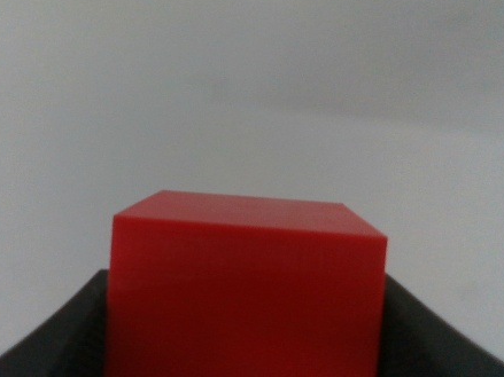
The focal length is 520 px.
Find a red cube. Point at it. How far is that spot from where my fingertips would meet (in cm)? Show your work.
Where the fingertips would meet: pixel (232, 313), depth ≈ 11.9 cm
Red cube: pixel (247, 274), depth ≈ 9.2 cm
Ahead = object depth - fingertip depth = 9.2 - 11.9 = -2.7 cm
Right of the fingertips ≈ 0.1 cm
Down from the fingertips ≈ -1.4 cm
Total distance = √(ahead² + right² + down²) = √((-2.7)² + 0.1² + (-1.4)²) = 3.0 cm
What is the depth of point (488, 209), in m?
0.214
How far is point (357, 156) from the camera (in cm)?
21.7
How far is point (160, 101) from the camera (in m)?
0.222
